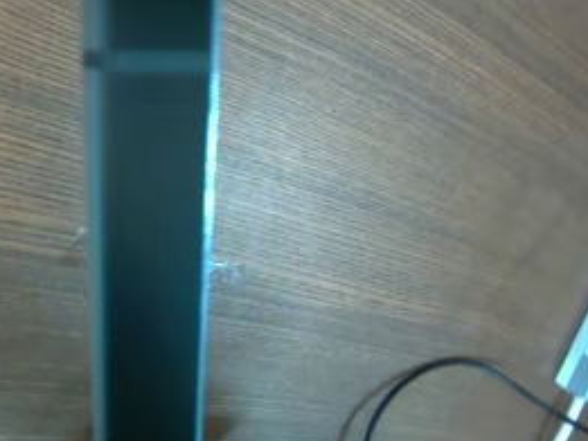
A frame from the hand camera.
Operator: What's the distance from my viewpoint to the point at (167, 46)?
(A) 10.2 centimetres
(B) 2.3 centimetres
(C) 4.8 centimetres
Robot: (C) 4.8 centimetres
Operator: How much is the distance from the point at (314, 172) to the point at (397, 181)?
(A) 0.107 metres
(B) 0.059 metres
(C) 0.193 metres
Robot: (B) 0.059 metres
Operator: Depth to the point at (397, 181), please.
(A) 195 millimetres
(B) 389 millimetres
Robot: (B) 389 millimetres
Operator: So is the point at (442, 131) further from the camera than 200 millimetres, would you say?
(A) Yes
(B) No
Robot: (A) Yes
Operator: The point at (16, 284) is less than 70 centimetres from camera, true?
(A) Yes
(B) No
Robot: (A) Yes
